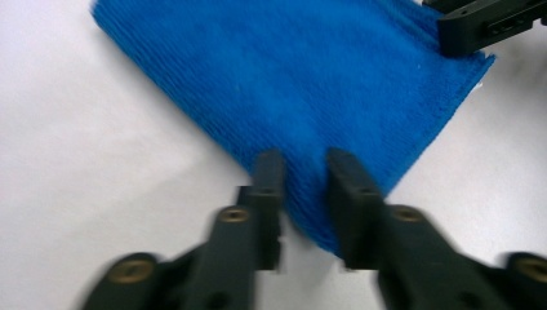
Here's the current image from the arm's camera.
depth of the cloth located at <290, 78>
Round it. Answer in a sentence.
As far as I can tell, the cloth located at <290, 78> is 13 centimeters from the camera.
For this image, is the camera closer to the spot at <276, 233> or not, when compared with the spot at <407, 150>? True or false?
true
Which is the more distant of the spot at <139, 85> and the spot at <59, 261>? Answer in a sentence.
Of the spot at <139, 85> and the spot at <59, 261>, the camera is farther from the spot at <139, 85>.
What's the depth of the spot at <294, 113> in this frame? Round it. Answer in a sentence.
Relative to the camera, the spot at <294, 113> sits at a depth of 12 centimeters.
Depth reading at the spot at <348, 16>? Round it. Answer in a sentence.
In this image, the depth of the spot at <348, 16> is roughly 16 centimeters.
Is the spot at <50, 115> more than 6 centimeters from where the picture was taken? True or false?
true
